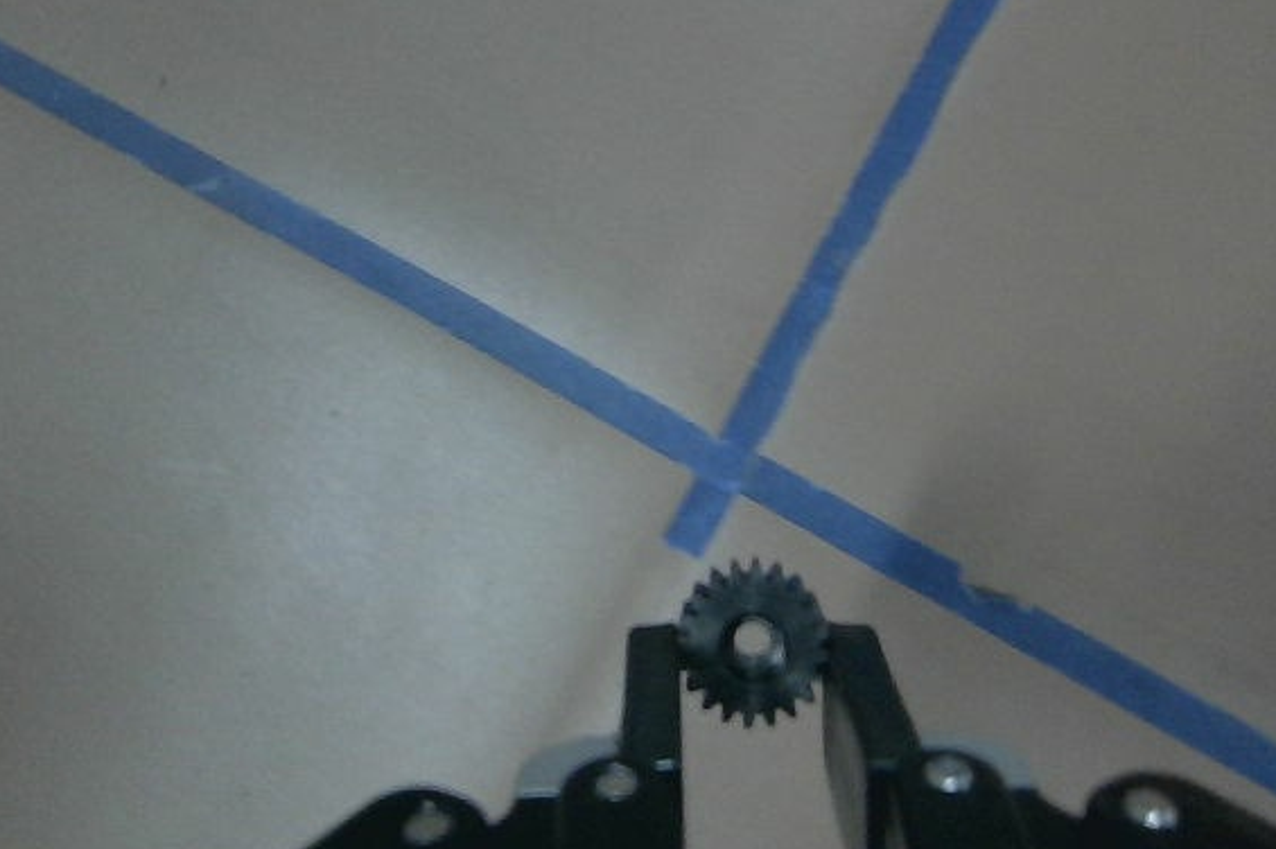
Would a 4 cm slot accommodate the bearing gear widthwise? Yes or no?

Yes

What's the distance to the bearing gear from the camera position, in cm? Tell me briefly.

15.1 cm.

